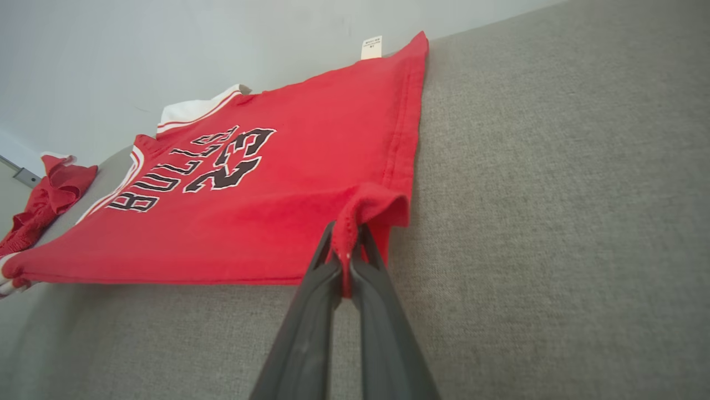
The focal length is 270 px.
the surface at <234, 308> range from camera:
177 millimeters
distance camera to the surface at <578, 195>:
135 millimeters
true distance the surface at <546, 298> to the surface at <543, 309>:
5 millimeters
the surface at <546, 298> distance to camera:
117 millimeters
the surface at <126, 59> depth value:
548 millimeters
